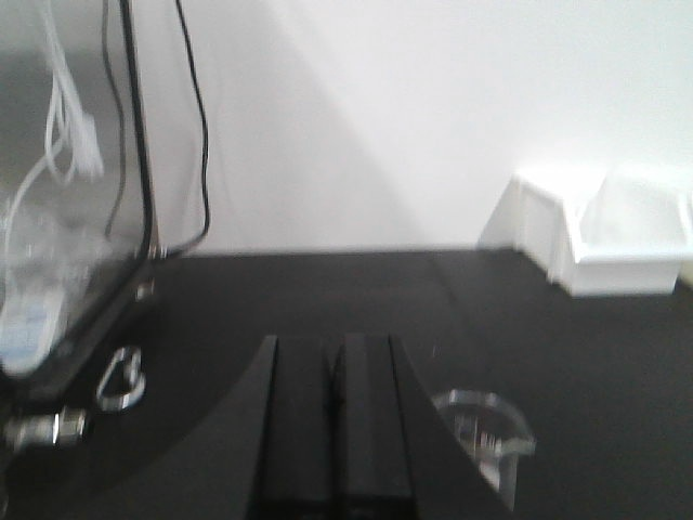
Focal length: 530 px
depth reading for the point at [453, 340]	0.565 m
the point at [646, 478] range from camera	0.372 m
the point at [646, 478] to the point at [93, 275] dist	0.532 m
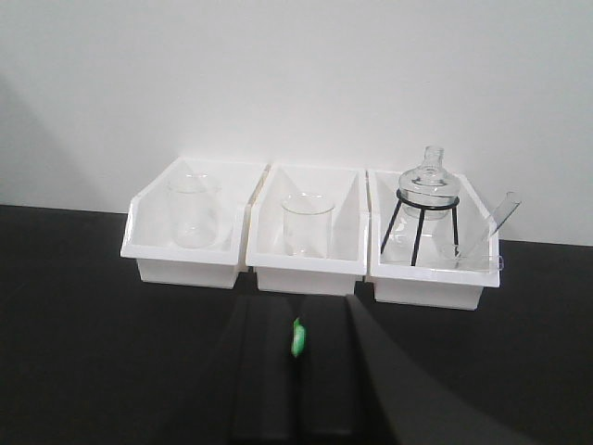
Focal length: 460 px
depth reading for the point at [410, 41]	0.669 m
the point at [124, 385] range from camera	0.469 m
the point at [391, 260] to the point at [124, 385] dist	0.355 m
